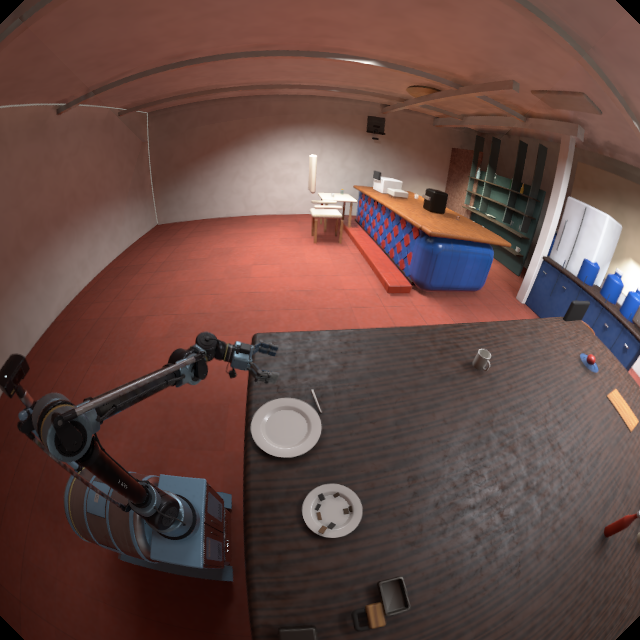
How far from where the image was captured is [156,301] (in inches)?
118.13

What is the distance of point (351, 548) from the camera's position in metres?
0.60

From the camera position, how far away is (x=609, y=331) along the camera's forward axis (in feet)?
6.13

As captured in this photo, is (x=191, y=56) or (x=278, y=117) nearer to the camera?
(x=191, y=56)

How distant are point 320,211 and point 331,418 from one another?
4.31m

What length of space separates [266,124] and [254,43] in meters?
3.58

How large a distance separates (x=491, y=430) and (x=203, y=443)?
1.78 metres

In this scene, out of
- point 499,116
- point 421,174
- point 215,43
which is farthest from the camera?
point 421,174

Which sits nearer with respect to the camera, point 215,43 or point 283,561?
point 283,561

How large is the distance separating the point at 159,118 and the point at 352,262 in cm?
620.3

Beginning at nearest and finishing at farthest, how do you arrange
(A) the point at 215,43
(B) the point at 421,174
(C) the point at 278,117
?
(A) the point at 215,43, (C) the point at 278,117, (B) the point at 421,174

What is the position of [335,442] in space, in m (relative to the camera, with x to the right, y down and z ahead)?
(0.060, 0.473, 0.939)

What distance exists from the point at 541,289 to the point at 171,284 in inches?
222.96

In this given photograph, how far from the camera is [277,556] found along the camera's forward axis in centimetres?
57.3

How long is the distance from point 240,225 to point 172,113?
12.160 feet

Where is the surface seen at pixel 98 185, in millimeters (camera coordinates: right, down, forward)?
(-4221, -2563, 3264)

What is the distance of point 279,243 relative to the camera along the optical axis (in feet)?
15.46

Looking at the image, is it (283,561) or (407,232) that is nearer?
(283,561)

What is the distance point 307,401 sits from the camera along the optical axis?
109.4cm

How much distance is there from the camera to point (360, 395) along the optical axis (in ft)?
3.71

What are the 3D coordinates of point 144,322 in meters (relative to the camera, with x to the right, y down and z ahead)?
(-2.082, 0.030, 2.637)

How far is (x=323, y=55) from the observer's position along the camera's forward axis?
2093mm

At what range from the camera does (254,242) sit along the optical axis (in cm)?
473.3
